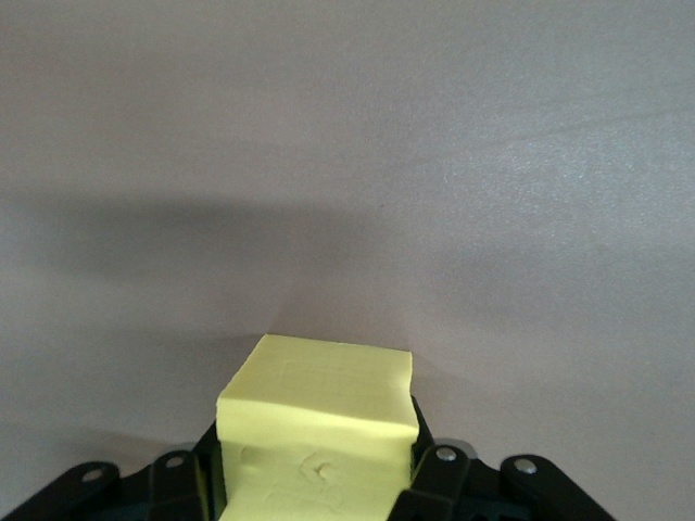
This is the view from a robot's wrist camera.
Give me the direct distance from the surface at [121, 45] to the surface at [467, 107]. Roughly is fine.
0.14 m or so.
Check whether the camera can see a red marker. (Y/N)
N
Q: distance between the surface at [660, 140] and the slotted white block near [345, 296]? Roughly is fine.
I don't see a slotted white block.
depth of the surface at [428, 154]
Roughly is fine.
It's roughly 0.16 m from the lens.
